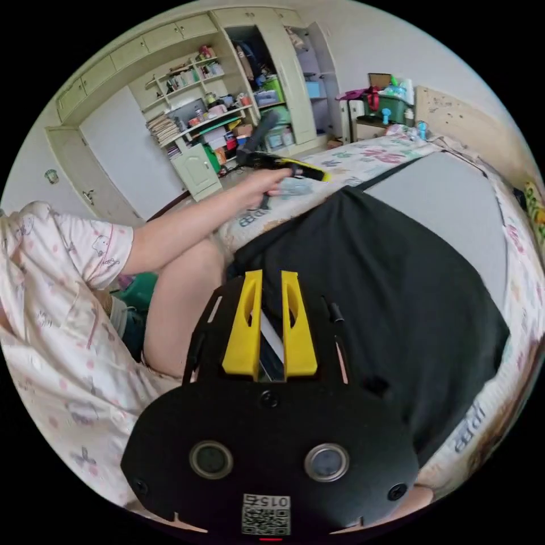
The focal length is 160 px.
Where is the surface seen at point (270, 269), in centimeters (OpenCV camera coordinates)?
(0.0, -1.5, 32.7)

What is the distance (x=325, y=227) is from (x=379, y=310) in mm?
216

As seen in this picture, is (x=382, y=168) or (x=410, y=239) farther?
(x=382, y=168)

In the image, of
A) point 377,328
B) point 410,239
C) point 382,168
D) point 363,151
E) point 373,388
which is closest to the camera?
point 373,388

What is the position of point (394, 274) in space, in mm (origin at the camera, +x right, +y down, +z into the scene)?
(220, -5, 237)

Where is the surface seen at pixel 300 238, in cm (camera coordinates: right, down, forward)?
(6.8, -8.7, 35.1)

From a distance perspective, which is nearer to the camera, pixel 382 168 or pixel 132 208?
pixel 382 168

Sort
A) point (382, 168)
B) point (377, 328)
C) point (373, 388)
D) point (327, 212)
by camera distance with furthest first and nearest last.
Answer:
point (382, 168)
point (327, 212)
point (377, 328)
point (373, 388)

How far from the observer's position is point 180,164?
1684 mm

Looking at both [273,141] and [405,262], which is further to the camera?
[273,141]

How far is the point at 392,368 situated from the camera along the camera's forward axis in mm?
162

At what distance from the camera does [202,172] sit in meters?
1.931

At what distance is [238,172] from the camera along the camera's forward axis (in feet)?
8.053

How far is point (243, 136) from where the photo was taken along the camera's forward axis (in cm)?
185.3

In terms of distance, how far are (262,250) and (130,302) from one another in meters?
1.309

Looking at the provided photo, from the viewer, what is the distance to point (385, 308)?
0.214m

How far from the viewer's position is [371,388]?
0.520 ft

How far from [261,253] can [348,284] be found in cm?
19.8

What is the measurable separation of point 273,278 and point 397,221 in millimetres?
323

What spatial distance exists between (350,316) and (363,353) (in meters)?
0.060

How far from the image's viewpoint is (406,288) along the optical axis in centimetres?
21.8

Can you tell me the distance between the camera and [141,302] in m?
1.065

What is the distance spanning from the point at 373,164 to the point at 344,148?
14.13 inches
